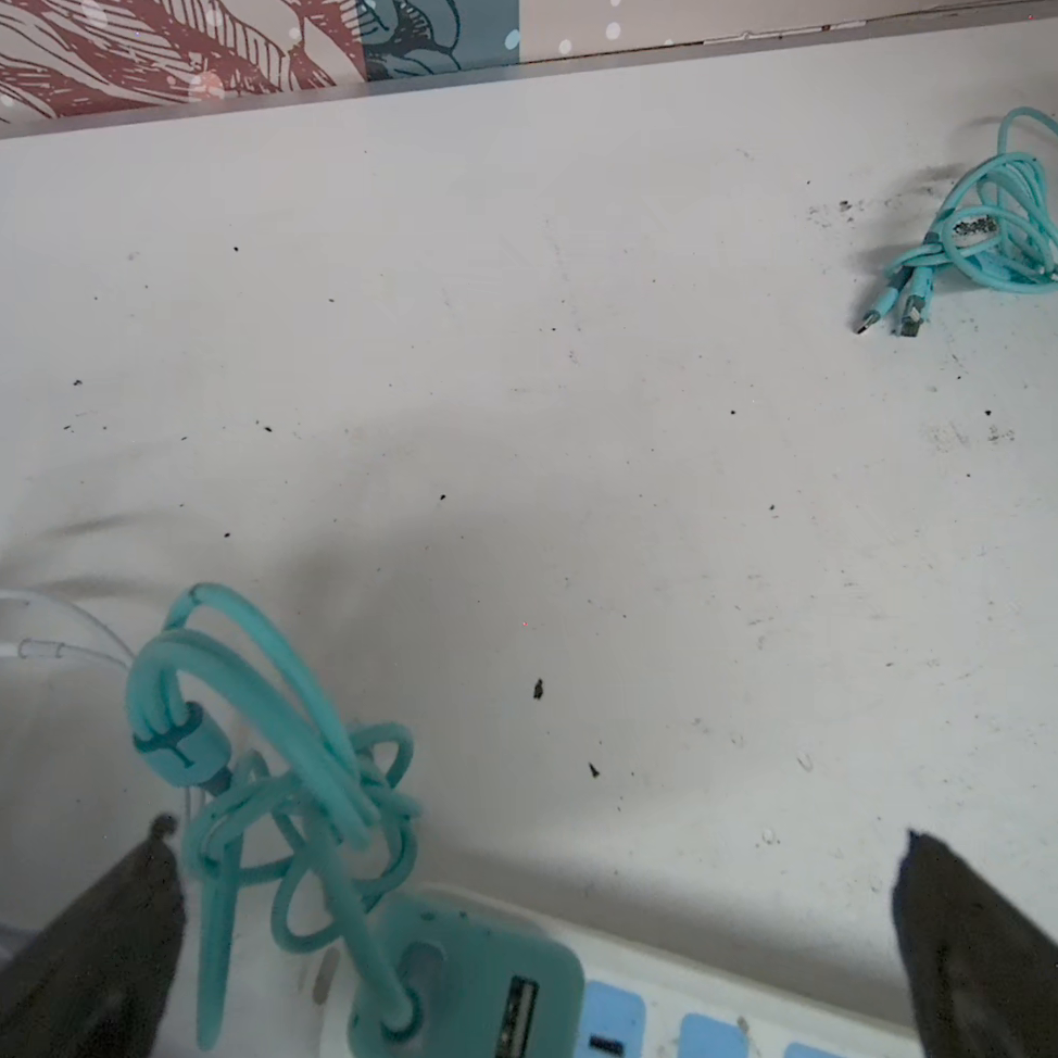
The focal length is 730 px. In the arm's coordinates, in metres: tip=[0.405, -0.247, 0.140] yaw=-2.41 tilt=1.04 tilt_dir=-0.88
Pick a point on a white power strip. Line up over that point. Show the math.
White power strip: pixel (700, 1044)
Spot straight below the gripper: (497, 913)
Gap right in the image ≈ 0.045 m
Gap up in the image ≈ -0.024 m
Image right, in the arm's axes = (cos(yaw), sin(yaw)) = (cos(-2.41), sin(-2.41)) = (-0.744, -0.668)
Image up, in the arm's axes = (-sin(yaw), cos(yaw)) = (0.668, -0.744)
Move = gap right × image right + gap up × image up = 0.045 × (-0.744, -0.668) + (-0.024) × (0.668, -0.744) = (-0.050, -0.012) m
New position = tip + move = (0.405, -0.247) + (-0.050, -0.012) = (0.355, -0.259) m
Distance to move = √((-0.050)² + (-0.012)²) = 0.051 m
Lined up before moving (within 0.02 m)? 0.051 ≥ 0.02, so no
